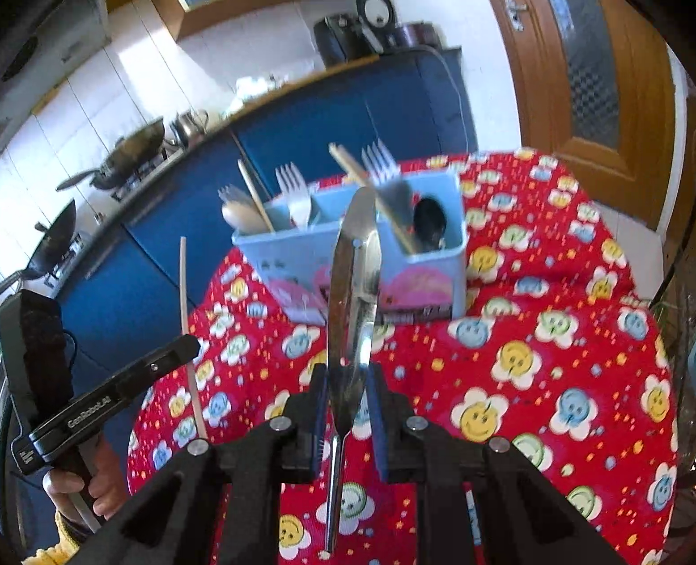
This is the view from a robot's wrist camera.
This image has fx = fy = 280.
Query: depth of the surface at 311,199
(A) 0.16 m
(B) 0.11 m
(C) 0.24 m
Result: (C) 0.24 m
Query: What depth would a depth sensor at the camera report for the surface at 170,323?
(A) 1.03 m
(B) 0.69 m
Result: (B) 0.69 m
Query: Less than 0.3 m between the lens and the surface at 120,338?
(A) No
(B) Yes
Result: (A) No
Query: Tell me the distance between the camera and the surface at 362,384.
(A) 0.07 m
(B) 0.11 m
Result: (B) 0.11 m
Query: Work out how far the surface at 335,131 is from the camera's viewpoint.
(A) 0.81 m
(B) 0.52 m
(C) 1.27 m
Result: (A) 0.81 m
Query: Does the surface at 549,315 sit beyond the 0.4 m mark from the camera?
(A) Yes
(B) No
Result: (B) No
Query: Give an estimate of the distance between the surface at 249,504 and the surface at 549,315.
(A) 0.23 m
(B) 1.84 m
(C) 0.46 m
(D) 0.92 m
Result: (A) 0.23 m
